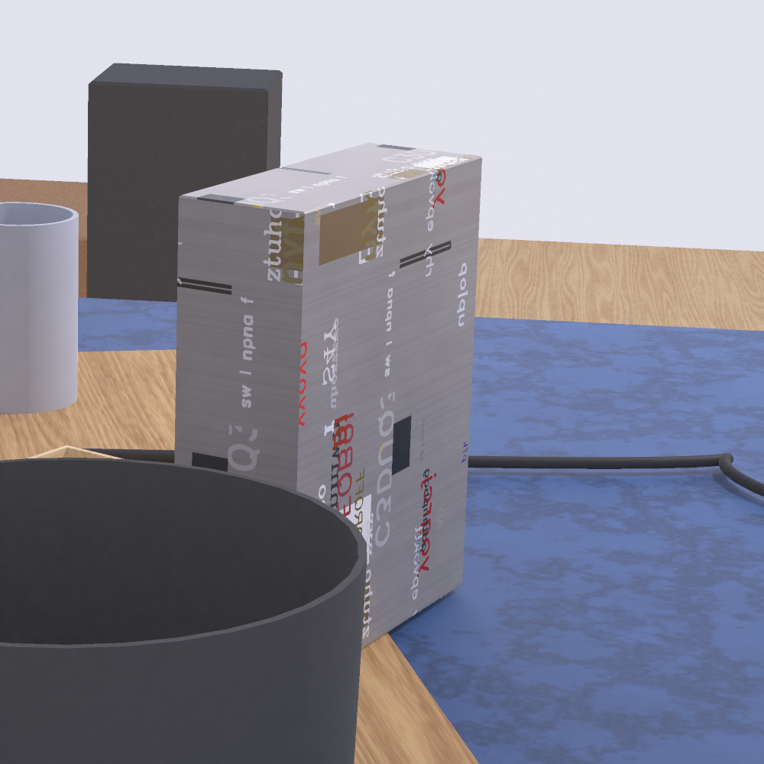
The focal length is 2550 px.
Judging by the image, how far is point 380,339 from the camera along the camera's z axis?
1066mm

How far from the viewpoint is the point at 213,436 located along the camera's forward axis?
3.381 feet

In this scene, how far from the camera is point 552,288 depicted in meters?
5.308

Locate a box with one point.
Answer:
(340, 350)

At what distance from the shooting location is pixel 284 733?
0.810 meters

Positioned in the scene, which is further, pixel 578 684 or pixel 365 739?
pixel 578 684

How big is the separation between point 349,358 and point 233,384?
0.170ft

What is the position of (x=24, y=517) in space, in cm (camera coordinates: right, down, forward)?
(-13.4, 5.1, 95.5)

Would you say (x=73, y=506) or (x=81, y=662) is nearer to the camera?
(x=81, y=662)

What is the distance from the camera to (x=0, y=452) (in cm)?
136.0

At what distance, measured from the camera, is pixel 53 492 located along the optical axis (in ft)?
3.133

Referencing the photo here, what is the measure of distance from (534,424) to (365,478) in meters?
0.401

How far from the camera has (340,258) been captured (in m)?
1.022

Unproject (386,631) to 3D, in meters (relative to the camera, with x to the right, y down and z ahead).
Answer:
(0.002, 0.109, 1.114)

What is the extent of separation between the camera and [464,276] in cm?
113.2

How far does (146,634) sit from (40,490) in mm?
69

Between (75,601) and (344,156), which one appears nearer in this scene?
(75,601)

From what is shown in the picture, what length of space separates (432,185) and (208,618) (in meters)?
0.233
